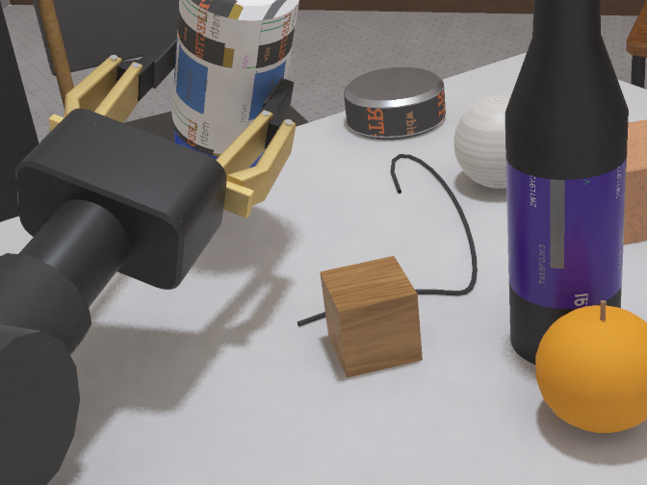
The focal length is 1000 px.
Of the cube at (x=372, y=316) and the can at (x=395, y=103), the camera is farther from the can.
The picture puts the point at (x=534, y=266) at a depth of 52cm.
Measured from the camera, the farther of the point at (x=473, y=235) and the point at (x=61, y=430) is the point at (x=473, y=235).
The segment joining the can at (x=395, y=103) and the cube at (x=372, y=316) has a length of 31cm.
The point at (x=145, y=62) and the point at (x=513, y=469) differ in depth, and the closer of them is the point at (x=513, y=469).
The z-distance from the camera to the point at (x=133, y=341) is 61cm.
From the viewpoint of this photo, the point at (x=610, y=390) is 46cm away.
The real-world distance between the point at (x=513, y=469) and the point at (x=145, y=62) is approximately 33cm.
